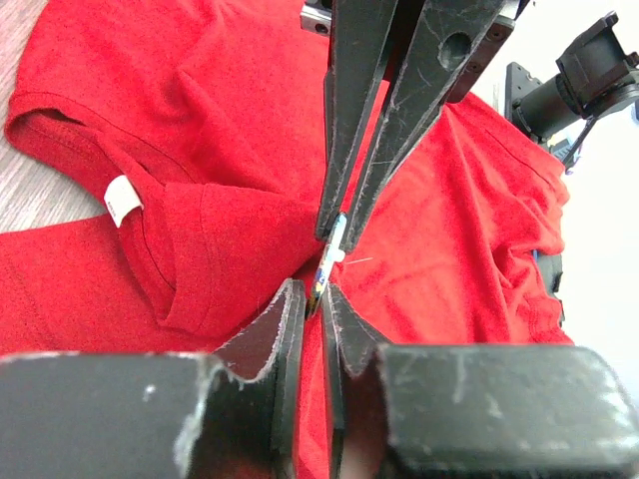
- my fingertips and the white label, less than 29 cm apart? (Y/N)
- Y
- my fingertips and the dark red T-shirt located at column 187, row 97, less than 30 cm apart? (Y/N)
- Y
